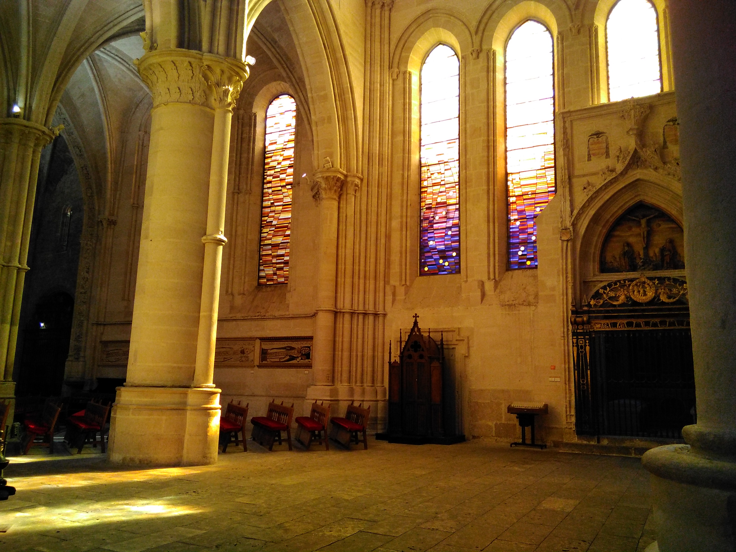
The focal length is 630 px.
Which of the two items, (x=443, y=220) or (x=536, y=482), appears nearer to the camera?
(x=536, y=482)

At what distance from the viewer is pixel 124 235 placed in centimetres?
1986

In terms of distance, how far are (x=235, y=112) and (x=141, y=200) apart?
4.59m

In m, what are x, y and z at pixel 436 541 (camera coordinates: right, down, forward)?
(0.51, 1.95, 4.63)

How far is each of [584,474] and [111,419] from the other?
6430 mm

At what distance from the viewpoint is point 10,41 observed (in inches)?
504

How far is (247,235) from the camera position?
56.9 feet

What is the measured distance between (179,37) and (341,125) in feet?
19.4

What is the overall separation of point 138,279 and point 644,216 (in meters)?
9.42

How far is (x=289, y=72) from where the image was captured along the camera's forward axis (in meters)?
16.5

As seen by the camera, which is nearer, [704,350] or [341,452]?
[704,350]

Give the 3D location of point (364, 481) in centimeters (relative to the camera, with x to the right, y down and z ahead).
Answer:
(-4, 244, 748)

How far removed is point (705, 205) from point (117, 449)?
305 inches

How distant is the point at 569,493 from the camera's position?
6.89 meters

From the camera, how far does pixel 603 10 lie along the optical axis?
45.2 feet

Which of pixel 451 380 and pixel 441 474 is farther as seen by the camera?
pixel 451 380

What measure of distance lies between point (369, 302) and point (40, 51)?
8737mm

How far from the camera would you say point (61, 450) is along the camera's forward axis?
33.5 feet

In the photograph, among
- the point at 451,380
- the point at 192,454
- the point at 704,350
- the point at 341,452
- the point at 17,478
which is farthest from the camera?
the point at 451,380

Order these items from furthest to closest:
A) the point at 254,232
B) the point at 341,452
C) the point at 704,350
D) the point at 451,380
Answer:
1. the point at 254,232
2. the point at 451,380
3. the point at 341,452
4. the point at 704,350

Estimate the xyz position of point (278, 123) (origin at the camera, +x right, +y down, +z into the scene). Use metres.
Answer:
(-2.55, -4.33, 17.84)

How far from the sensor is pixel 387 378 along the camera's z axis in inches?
569

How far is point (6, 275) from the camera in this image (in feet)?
41.2
